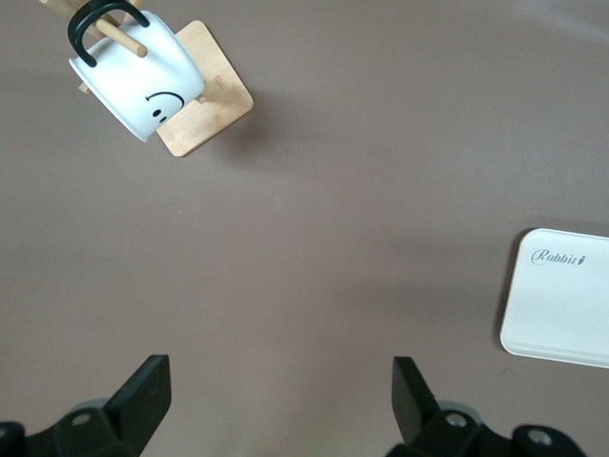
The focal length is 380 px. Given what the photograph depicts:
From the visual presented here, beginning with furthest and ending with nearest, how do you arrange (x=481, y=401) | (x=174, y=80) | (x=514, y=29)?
(x=481, y=401)
(x=514, y=29)
(x=174, y=80)

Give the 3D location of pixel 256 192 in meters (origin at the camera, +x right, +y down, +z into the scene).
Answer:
(-0.080, -0.060, 0.633)

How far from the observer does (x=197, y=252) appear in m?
0.648

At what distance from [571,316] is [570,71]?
40.1 centimetres

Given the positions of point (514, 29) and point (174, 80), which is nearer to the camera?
point (174, 80)

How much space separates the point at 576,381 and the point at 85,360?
0.875m

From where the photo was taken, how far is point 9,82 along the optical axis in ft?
2.055

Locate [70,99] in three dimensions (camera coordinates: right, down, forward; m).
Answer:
(-0.389, -0.214, 0.627)

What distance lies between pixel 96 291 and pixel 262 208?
1.088 ft

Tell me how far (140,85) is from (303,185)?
1.094ft

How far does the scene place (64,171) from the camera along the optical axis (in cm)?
64.0

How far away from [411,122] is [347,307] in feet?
1.070

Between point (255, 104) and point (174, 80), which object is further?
point (255, 104)

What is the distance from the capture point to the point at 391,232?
63.3cm

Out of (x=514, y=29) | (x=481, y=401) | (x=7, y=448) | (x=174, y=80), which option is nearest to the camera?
(x=7, y=448)

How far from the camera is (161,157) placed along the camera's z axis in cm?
63.2

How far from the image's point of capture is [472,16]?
0.591 meters

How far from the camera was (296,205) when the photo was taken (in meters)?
0.634

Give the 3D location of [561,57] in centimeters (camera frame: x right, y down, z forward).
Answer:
(40.5, -27.0, 59.3)

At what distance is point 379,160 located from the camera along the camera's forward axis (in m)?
0.621

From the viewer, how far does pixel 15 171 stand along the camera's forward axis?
2.108 ft

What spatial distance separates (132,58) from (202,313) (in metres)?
0.447

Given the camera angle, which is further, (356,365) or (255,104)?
(356,365)
